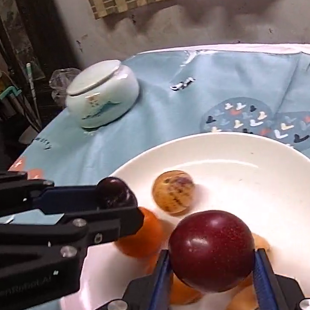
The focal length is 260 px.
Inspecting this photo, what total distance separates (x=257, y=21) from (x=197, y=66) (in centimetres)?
58.3

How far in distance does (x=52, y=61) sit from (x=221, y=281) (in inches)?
64.66

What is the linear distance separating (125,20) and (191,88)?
981 millimetres

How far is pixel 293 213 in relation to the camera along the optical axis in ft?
0.644

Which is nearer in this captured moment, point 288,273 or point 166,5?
point 288,273

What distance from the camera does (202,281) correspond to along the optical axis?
0.100 metres

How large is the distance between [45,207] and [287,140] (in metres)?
0.259

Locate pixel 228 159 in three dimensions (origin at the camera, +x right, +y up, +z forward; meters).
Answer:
(0.075, -0.004, 0.264)

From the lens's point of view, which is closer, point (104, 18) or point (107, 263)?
point (107, 263)

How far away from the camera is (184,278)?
10.5 cm

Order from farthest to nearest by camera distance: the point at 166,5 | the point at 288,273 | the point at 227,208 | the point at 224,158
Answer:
the point at 166,5
the point at 224,158
the point at 227,208
the point at 288,273

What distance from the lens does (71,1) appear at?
4.251 ft

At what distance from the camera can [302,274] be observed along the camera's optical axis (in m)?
0.157

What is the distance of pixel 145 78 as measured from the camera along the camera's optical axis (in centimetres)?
52.5

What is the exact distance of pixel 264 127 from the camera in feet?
1.004

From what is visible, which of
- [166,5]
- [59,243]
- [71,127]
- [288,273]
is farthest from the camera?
[166,5]

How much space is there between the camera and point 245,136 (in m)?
0.257

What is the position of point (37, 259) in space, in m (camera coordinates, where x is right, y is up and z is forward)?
(-0.045, -0.036, 0.085)

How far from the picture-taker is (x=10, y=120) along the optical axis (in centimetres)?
285.3

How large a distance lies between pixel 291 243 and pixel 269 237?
20mm

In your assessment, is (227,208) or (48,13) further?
(48,13)

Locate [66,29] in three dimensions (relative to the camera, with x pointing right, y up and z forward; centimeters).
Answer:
(-59.5, 78.9, 146.7)

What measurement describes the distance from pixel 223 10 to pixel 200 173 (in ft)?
2.936
